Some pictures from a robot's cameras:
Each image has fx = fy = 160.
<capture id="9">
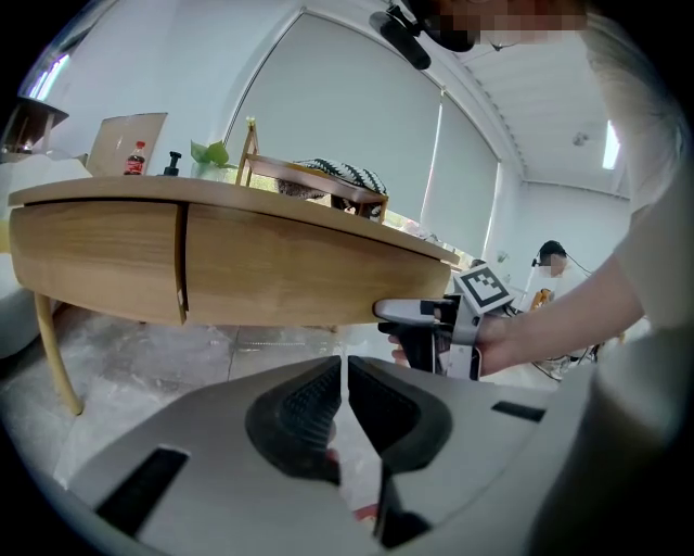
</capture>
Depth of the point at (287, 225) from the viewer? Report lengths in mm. 132 millimetres
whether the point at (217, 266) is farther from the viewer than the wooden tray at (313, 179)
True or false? false
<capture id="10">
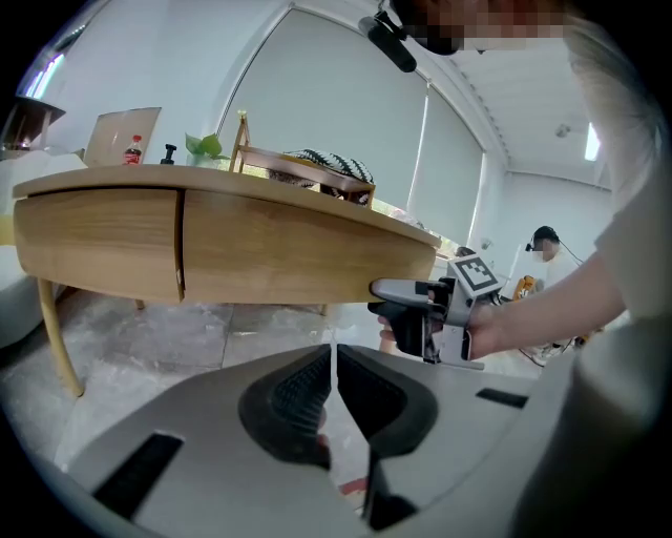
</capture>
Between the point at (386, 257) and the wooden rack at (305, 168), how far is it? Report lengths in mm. 611 millimetres
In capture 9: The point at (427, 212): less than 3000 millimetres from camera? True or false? true
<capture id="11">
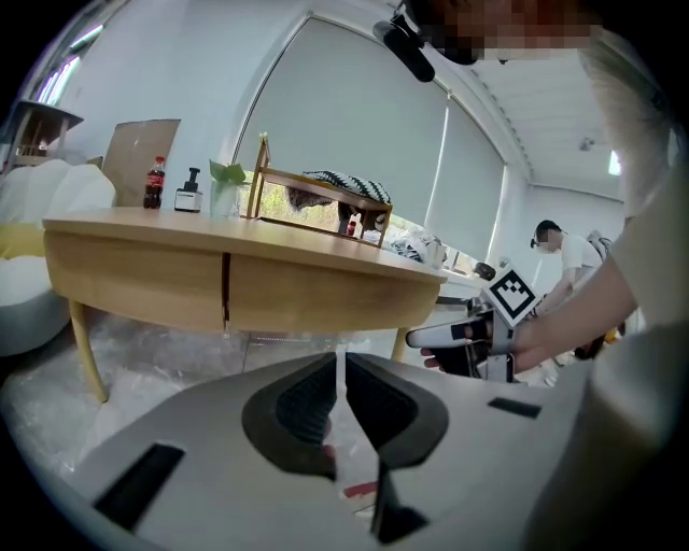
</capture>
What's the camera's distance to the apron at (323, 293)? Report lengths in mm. 217 millimetres
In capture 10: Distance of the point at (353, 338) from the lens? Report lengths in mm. 614 millimetres
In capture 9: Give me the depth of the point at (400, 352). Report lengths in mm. 240 millimetres
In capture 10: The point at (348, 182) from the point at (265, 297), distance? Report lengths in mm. 727 millimetres
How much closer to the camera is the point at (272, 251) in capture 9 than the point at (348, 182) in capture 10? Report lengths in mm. 576 millimetres
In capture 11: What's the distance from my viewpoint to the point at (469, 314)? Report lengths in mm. 188 millimetres
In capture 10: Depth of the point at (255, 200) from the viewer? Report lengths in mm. 118 millimetres
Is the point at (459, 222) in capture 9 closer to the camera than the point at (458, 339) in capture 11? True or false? false
